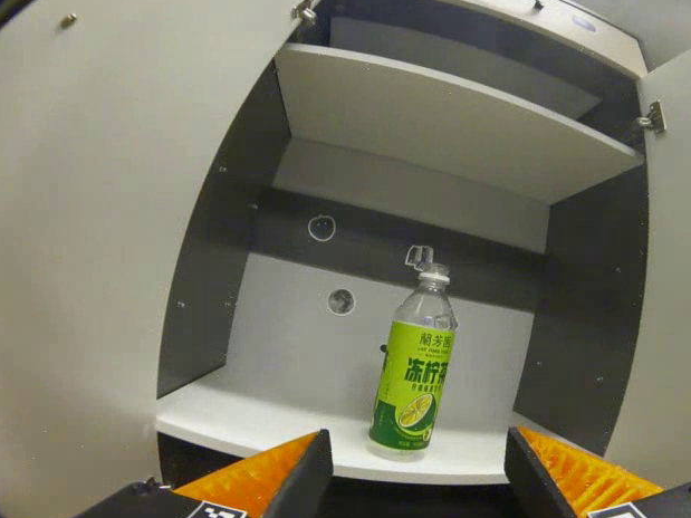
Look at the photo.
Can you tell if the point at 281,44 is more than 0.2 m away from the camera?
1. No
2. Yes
2. Yes
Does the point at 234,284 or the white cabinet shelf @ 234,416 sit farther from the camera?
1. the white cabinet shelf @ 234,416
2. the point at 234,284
2. the point at 234,284
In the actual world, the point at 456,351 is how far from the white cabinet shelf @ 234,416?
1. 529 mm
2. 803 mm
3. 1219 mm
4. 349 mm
4. 349 mm
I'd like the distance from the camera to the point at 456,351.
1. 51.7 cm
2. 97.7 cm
1. 51.7 cm
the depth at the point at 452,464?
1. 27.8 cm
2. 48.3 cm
1. 27.8 cm
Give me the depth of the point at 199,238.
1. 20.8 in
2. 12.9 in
2. 12.9 in
